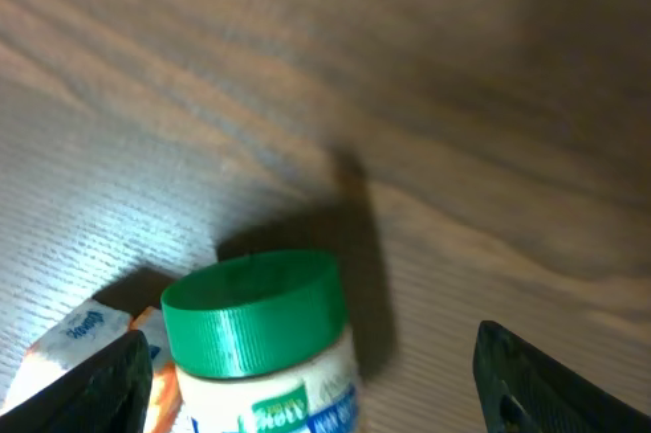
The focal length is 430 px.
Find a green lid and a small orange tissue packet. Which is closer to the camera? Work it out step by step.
Green lid: pixel (256, 315), depth ~ 12.8 cm
Small orange tissue packet: pixel (97, 323), depth ~ 17.8 cm
Depths: 12.8 < 17.8
Closer: green lid
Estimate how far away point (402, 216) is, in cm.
19.3
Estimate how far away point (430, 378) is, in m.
0.205
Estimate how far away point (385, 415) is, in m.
0.207
